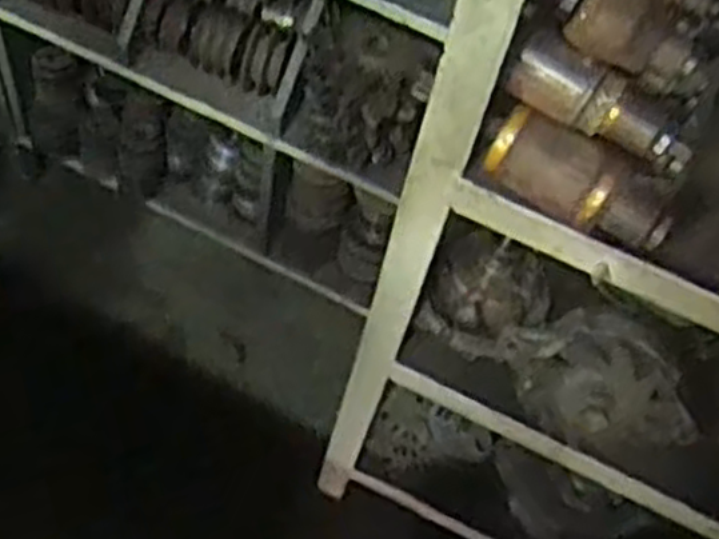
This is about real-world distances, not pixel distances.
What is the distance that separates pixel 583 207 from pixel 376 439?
0.633 metres

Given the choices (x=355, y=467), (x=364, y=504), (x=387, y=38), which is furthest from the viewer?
(x=364, y=504)

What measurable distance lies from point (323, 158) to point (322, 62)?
0.443 feet

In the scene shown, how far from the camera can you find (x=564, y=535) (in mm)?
1301

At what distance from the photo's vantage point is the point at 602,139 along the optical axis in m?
0.725

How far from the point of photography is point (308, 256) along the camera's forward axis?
1.409 meters

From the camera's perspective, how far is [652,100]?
2.418ft

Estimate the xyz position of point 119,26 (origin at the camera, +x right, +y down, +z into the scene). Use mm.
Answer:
(-292, -296, 1217)

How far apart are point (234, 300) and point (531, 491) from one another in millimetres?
560

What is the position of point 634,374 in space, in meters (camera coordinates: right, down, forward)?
(0.251, 0.096, 0.953)

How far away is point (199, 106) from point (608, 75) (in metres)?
0.661

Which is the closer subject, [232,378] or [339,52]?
[339,52]

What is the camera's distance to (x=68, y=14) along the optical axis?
48.94 inches

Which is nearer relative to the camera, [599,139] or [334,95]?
[599,139]

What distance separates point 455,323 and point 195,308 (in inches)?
27.95

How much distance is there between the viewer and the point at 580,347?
0.961 metres

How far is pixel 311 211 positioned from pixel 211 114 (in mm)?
199

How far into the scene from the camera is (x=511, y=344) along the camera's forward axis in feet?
3.246

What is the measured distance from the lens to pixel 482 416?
1.056 m

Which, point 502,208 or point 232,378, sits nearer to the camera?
point 502,208

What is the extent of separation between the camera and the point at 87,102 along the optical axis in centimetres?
141.8

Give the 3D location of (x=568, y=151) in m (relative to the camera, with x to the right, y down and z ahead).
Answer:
(0.148, -0.084, 0.732)

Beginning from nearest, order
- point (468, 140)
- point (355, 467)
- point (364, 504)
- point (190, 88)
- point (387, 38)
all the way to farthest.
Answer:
point (468, 140)
point (387, 38)
point (190, 88)
point (355, 467)
point (364, 504)
